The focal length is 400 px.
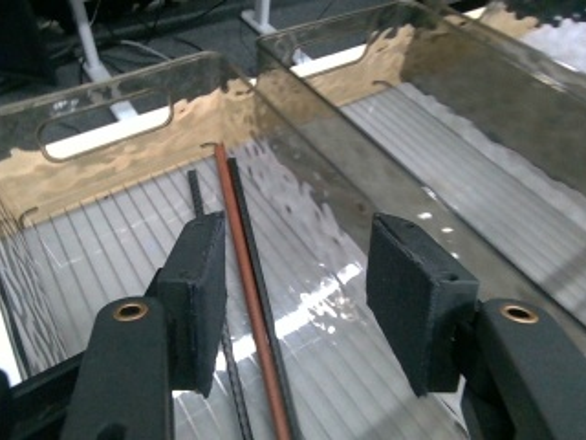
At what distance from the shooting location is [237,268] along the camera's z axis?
9.56 inches

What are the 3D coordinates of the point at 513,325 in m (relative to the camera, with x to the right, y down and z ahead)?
(0.036, 0.017, 0.068)

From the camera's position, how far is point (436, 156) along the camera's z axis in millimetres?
329

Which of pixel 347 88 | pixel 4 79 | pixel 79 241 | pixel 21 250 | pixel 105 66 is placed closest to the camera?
pixel 21 250

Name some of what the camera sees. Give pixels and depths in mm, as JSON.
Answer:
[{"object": "chopsticks", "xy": [246, 275], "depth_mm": 236}]

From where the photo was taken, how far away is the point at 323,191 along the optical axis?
219 millimetres

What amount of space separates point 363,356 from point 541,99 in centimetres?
22.4

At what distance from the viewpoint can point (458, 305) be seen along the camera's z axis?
7.6cm

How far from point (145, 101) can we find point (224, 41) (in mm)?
1606

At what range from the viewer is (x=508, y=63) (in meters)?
0.301

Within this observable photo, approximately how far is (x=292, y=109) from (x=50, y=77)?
129.1 centimetres

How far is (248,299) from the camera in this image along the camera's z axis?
0.228 meters

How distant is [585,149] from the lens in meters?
0.286

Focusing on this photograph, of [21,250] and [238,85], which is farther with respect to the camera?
[238,85]

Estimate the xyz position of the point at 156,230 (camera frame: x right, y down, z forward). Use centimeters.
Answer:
(-8.8, 0.6, 25.1)

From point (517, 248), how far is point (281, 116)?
0.185 m

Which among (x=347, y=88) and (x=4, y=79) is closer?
(x=347, y=88)

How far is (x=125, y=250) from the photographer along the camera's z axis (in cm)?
24.0
